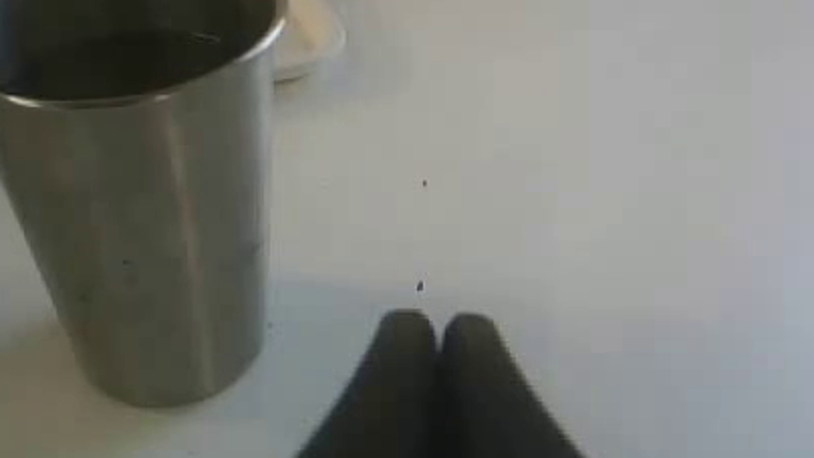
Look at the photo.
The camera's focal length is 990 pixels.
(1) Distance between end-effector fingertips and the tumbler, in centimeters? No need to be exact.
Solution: My estimate: 14 cm.
